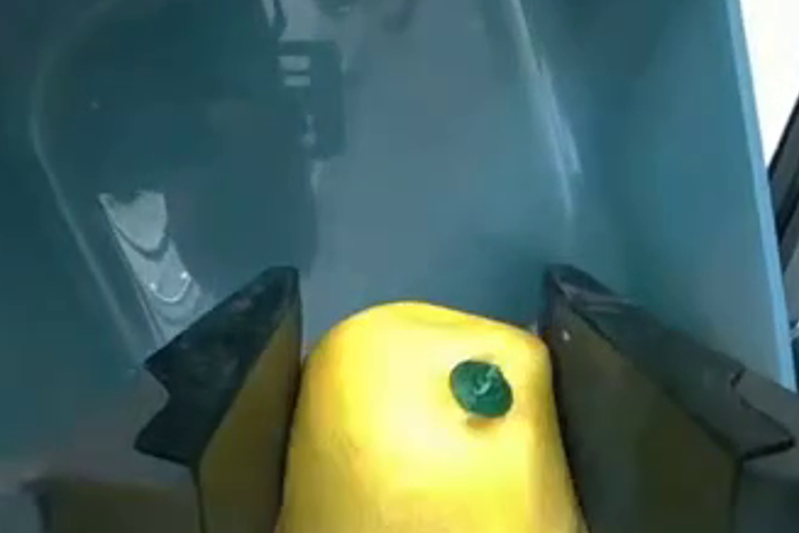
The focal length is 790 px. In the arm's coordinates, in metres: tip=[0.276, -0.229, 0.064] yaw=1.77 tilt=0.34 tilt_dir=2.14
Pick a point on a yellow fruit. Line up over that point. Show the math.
Yellow fruit: at (428, 517)
Spot straight below the gripper: (427, 308)
Offset right in the image ≈ -0.012 m
Offset up in the image ≈ -0.010 m
Image right, in the arm's axes = (cos(yaw), sin(yaw)) = (cos(1.77), sin(1.77)) = (-0.198, 0.980)
Image up, in the arm's axes = (-sin(yaw), cos(yaw)) = (-0.980, -0.198)
Move = offset right · image right + offset up · image up = -0.012 · (-0.198, 0.980) + (-0.010) · (-0.980, -0.198) = (0.012, -0.010) m
New position = tip + move = (0.276, -0.229) + (0.012, -0.010) = (0.288, -0.239) m
Length of the move = √(0.012² + (-0.010)²) = 0.016 m
Lined up before the move (within 0.02 m)? 0.016 < 0.02, so yes
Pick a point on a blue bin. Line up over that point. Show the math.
Blue bin: at (335, 42)
Spot straight below the gripper: (427, 308)
Offset right in the image ≈ 0.008 m (measured parallel to the ground, though from here the point appears left of the landing spot)
Offset up in the image ≈ 0.031 m
Image right, in the arm's axes = (cos(yaw), sin(yaw)) = (cos(1.77), sin(1.77)) = (-0.198, 0.980)
Image up, in the arm's axes = (-sin(yaw), cos(yaw)) = (-0.980, -0.198)
Move = offset right · image right + offset up · image up = 0.008 · (-0.198, 0.980) + 0.031 · (-0.980, -0.198) = (-0.032, 0.002) m
New position = tip + move = (0.276, -0.229) + (-0.032, 0.002) = (0.244, -0.227) m
Length of the move = √((-0.032)² + 0.002²) = 0.032 m
Lined up before the move (within 0.02 m)? 0.032 ≥ 0.02, so no
